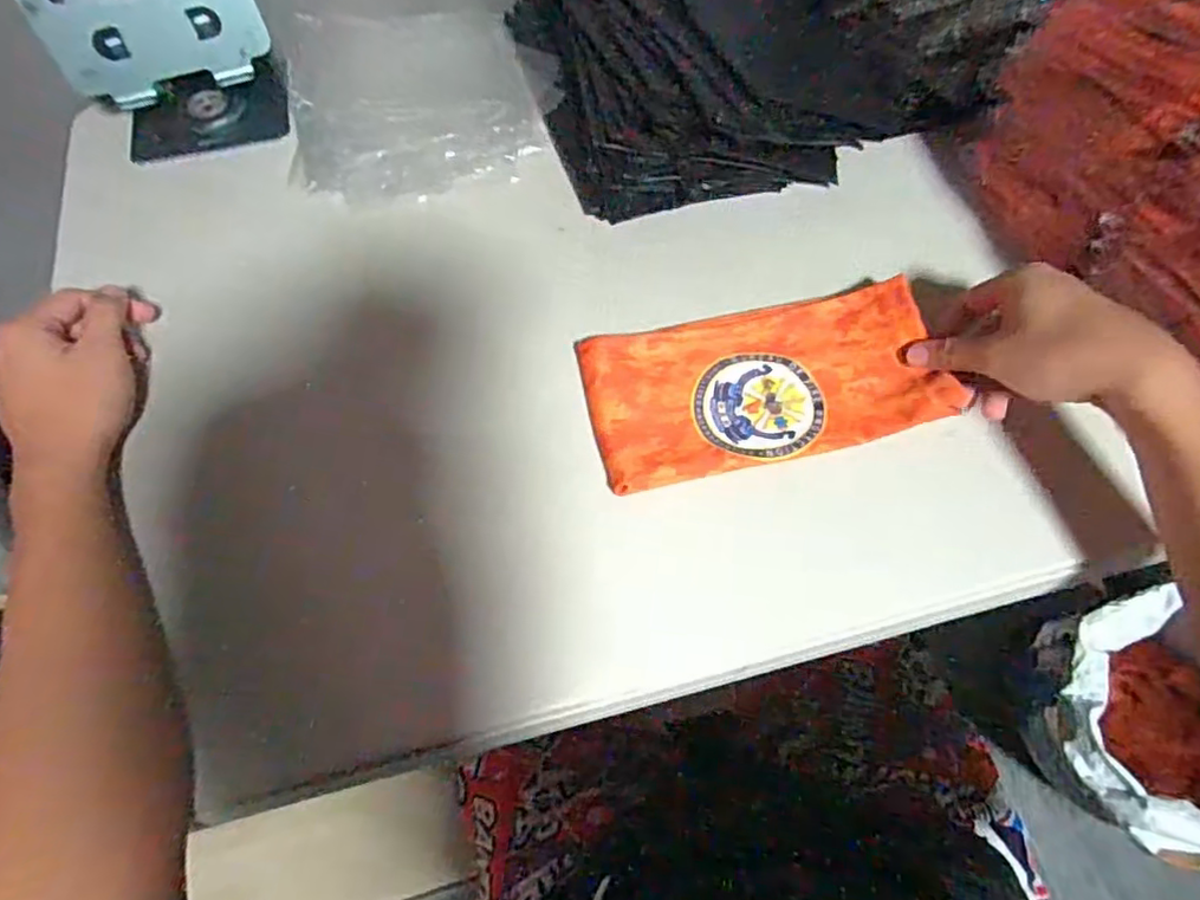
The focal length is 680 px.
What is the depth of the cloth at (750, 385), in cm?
45.4
